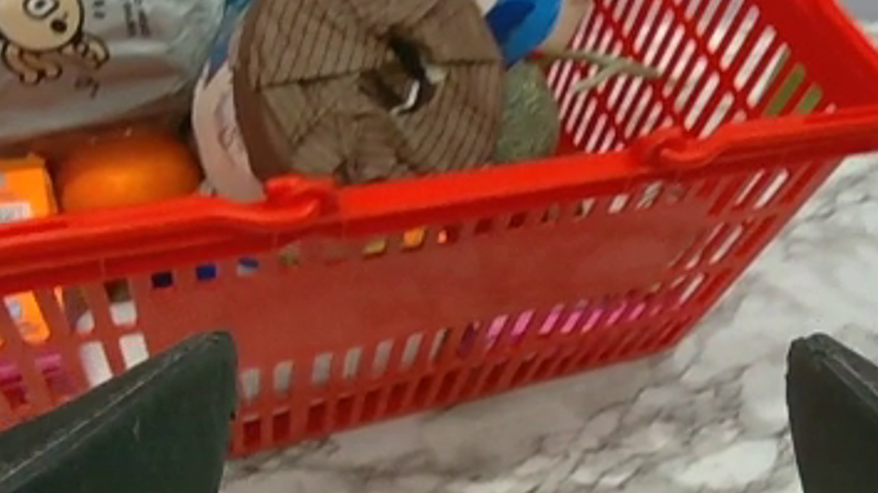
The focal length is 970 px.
how far is the blue label at pixel x=527, y=11 in front of gripper along the direction its pointing
A: 0.17 metres
B: 0.04 metres
C: 0.08 metres
D: 0.35 metres
D

